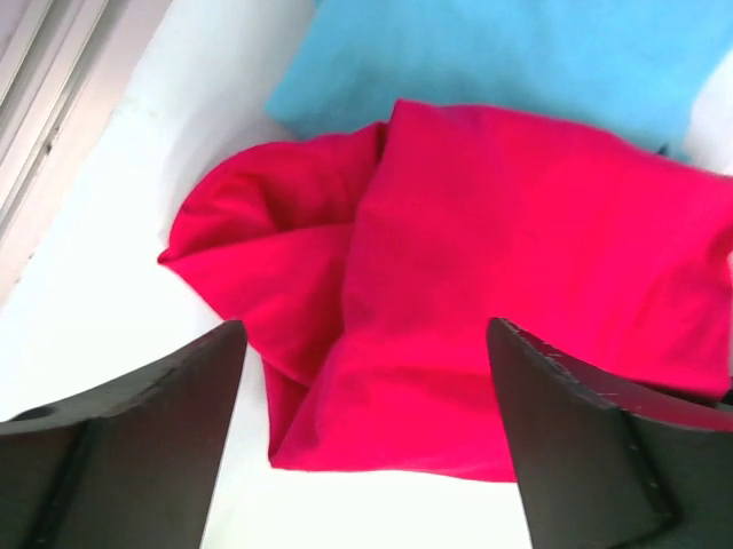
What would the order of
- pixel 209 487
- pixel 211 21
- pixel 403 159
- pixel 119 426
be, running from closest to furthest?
pixel 119 426 < pixel 209 487 < pixel 403 159 < pixel 211 21

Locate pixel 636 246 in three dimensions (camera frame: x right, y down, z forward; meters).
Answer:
(0.127, -0.015, 0.212)

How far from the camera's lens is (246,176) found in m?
0.222

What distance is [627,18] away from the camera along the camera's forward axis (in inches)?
8.39

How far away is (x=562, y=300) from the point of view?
21.2cm

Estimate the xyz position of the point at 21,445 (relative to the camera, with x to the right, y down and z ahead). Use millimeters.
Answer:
(-42, 20, 54)

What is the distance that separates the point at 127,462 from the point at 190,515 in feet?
0.115

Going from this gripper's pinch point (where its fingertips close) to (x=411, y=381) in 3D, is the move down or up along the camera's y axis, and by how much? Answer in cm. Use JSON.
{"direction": "down", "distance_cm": 3.1}

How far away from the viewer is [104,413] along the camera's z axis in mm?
74

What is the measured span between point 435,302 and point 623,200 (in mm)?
99

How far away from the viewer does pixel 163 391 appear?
0.292 ft

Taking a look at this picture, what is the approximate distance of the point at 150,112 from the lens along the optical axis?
225 millimetres

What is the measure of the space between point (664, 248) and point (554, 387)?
16.4 cm

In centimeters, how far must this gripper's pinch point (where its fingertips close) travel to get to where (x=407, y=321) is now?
5.6

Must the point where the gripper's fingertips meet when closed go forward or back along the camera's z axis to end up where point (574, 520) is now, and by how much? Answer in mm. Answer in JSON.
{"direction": "back", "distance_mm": 61}

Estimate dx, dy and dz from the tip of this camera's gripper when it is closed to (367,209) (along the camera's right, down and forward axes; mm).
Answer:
(0, -47, 44)

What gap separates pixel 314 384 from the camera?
8.74 inches

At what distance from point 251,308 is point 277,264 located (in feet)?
0.091

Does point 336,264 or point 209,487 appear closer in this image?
point 209,487

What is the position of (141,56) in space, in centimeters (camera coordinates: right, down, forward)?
(-11.3, -11.0, 21.9)

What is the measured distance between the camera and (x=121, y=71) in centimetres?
22.0

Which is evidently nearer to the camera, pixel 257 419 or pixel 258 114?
pixel 258 114

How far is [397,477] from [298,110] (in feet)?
0.757

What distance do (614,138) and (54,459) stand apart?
226mm

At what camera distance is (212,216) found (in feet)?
0.750

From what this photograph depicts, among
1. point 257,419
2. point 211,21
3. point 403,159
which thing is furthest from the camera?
point 257,419

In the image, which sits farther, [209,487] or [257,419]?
[257,419]
